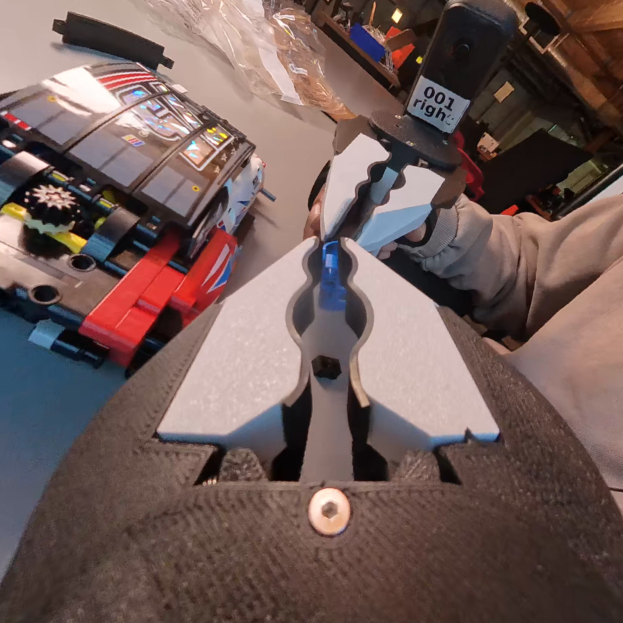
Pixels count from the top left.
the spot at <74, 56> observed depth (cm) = 26
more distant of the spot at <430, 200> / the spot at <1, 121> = spot at <430, 200>
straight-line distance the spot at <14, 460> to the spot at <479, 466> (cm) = 14
